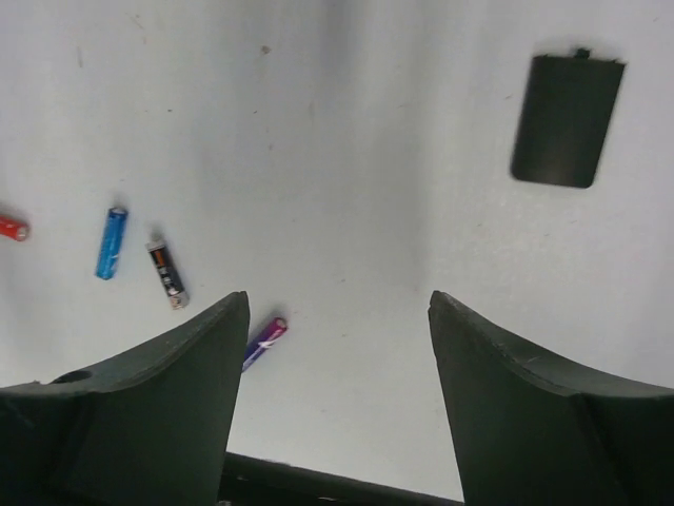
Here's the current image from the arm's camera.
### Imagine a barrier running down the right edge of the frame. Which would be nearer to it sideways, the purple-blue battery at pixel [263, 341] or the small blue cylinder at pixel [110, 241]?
the purple-blue battery

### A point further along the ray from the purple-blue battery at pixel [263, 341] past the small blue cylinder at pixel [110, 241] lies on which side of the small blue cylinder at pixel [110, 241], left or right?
left

